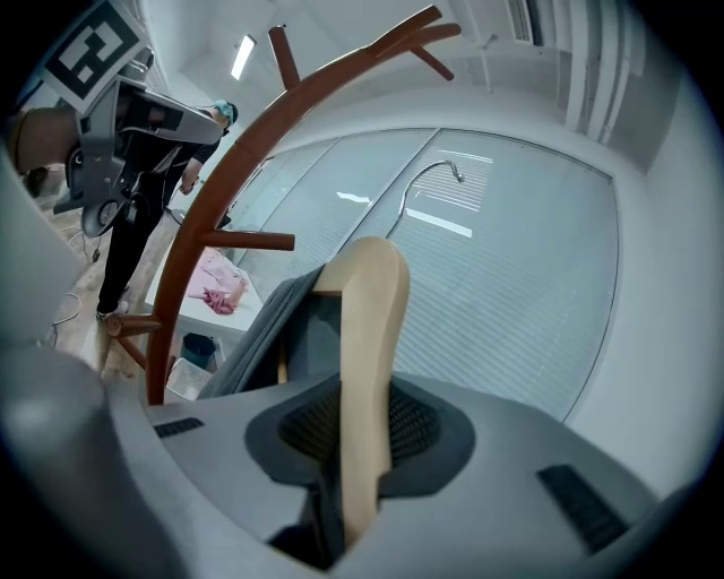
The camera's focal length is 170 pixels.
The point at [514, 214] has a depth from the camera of forty-five centimetres.
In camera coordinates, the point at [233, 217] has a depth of two hundred thirty-two centimetres.
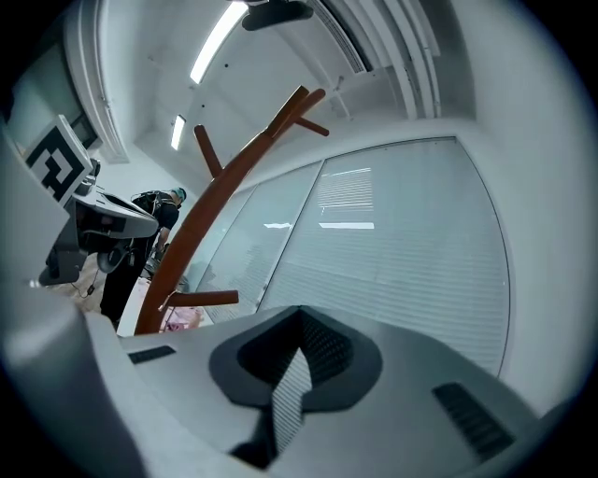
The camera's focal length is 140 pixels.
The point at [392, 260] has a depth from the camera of forty-six centimetres.
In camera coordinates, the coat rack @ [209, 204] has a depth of fifteen centimetres.
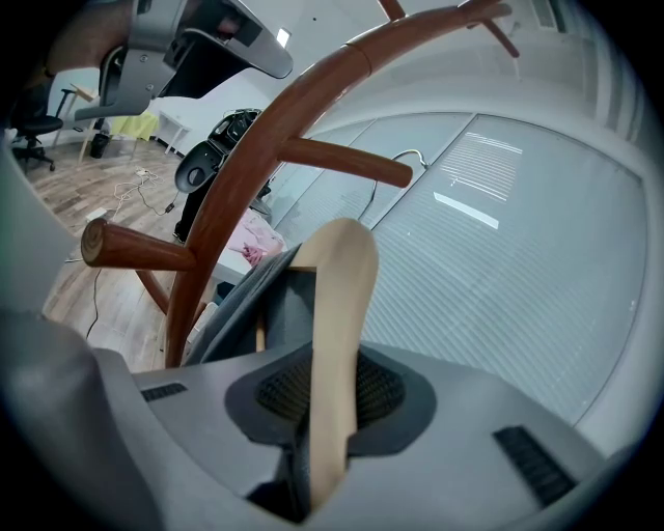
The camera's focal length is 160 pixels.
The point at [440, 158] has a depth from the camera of fifty-nine centimetres.
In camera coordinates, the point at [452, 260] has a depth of forty-four centimetres.
